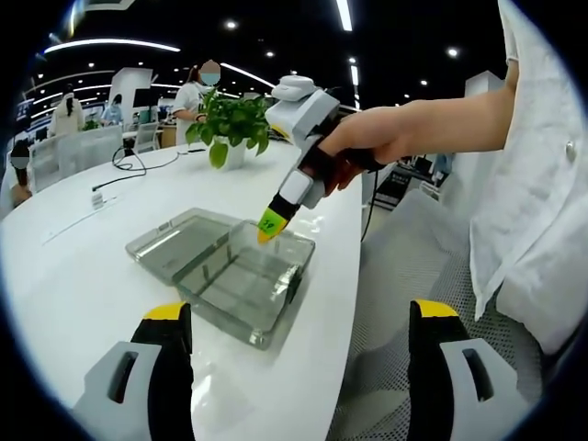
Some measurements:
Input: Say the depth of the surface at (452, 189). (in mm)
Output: 1888
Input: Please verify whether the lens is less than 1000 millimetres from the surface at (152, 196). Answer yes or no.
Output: Yes
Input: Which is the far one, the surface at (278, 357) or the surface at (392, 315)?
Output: surface at (392, 315)
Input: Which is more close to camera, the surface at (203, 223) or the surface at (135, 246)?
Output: surface at (135, 246)
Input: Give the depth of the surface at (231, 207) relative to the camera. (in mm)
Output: 428
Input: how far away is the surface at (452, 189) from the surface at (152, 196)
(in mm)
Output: 2814
